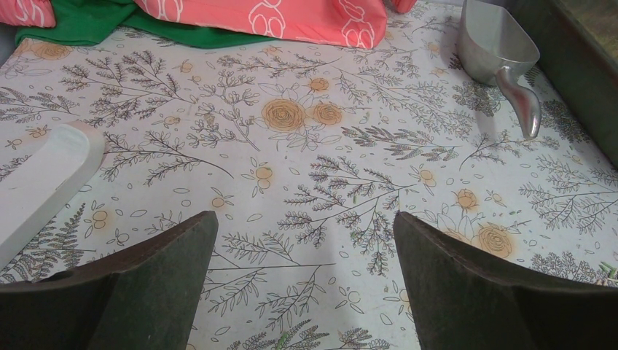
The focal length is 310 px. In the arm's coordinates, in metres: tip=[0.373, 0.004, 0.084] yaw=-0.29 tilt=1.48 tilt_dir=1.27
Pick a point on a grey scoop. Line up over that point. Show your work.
Grey scoop: at (490, 56)
Going straight down, the gripper lands at: (292, 268)
Gap right in the picture ≈ 0.189 m
Gap up in the picture ≈ 0.211 m
Picture right, in the arm's axes = (cos(yaw), sin(yaw)) = (cos(-0.29), sin(-0.29)) = (0.958, -0.286)
Picture up, in the arm's axes = (-sin(yaw), cos(yaw)) = (0.286, 0.958)
Move = gap right × picture right + gap up × picture up = 0.189 × (0.958, -0.286) + 0.211 × (0.286, 0.958) = (0.241, 0.148) m
Goal = tip + move = (0.373, 0.004) + (0.241, 0.148) = (0.614, 0.152) m
Length of the move = √(0.241² + 0.148²) = 0.283 m
Lined up before the move (within 0.02 m)? 0.283 ≥ 0.02, so no
